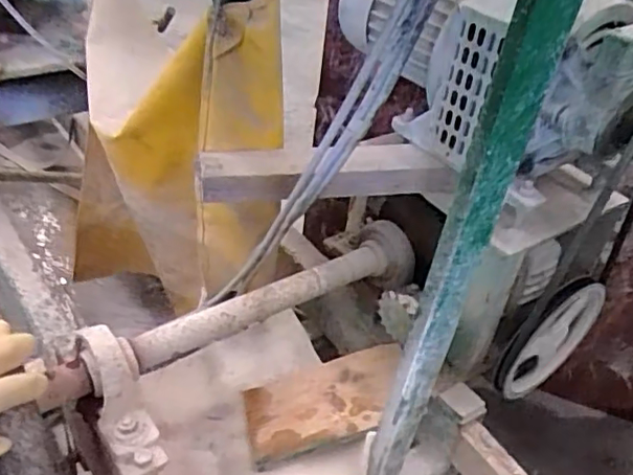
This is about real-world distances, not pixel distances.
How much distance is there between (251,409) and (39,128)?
1561 mm

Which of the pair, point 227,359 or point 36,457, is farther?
point 227,359

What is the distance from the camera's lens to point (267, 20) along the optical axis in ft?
2.349

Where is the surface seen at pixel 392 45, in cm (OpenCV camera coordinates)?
(6.3, -15.9, 51.3)

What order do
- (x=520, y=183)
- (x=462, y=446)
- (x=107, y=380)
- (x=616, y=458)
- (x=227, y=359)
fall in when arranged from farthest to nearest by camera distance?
(x=616, y=458) → (x=227, y=359) → (x=462, y=446) → (x=520, y=183) → (x=107, y=380)

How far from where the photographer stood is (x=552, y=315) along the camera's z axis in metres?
0.834

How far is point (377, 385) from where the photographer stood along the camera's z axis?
87.9 centimetres

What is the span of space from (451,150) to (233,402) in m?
0.481

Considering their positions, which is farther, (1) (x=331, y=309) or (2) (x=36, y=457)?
(1) (x=331, y=309)

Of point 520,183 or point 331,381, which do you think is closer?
point 520,183

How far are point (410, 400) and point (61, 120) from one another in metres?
1.729

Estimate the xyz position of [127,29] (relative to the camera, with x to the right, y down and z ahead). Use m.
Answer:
(-0.300, -0.329, 0.982)

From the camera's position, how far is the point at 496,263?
2.524 feet

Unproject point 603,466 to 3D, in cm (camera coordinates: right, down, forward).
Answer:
(65.2, 52.0, 140.6)

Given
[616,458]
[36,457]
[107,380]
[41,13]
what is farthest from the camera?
[616,458]

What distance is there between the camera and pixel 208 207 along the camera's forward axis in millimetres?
863

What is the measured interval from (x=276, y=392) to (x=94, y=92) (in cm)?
54.3

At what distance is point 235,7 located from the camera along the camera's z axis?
0.706 metres

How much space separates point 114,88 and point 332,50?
38.6 centimetres

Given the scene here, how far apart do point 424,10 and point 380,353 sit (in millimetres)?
541

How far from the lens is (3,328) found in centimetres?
54.1

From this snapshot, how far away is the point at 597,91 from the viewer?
2.231 ft

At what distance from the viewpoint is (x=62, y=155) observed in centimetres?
206.5
